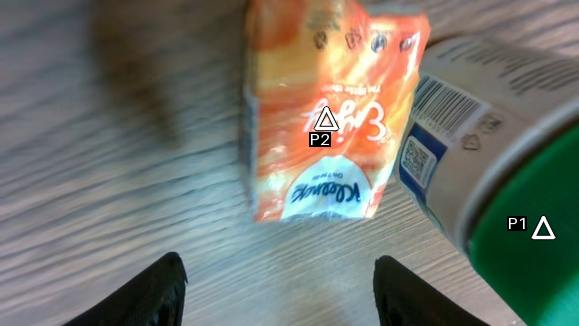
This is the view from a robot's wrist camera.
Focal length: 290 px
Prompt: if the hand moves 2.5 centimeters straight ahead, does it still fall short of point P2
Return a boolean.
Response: false

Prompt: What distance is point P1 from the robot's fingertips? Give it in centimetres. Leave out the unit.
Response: 6.8

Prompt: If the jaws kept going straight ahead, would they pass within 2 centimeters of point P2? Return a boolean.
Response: false

